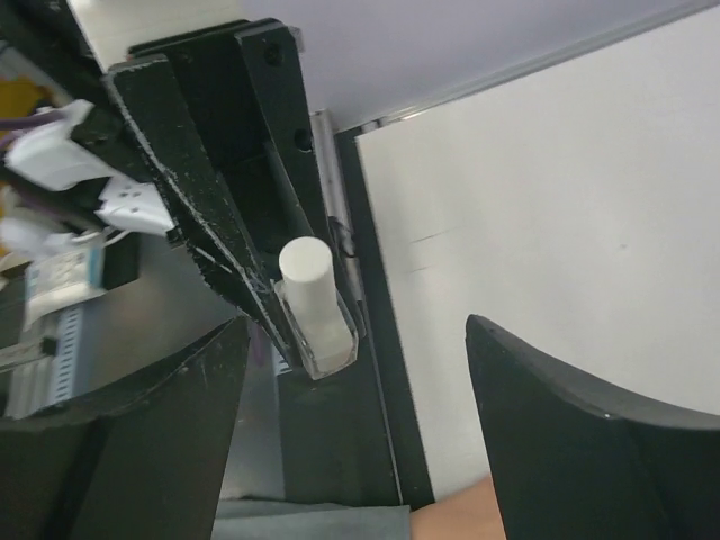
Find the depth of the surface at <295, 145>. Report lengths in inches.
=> Approx. 6.7 in.
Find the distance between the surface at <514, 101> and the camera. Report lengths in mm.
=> Approx. 613 mm.
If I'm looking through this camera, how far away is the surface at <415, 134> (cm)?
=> Approx. 64.5 cm.
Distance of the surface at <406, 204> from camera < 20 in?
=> No.
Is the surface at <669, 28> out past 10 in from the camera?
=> Yes.
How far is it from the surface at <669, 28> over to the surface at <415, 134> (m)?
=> Approx. 0.360 m.
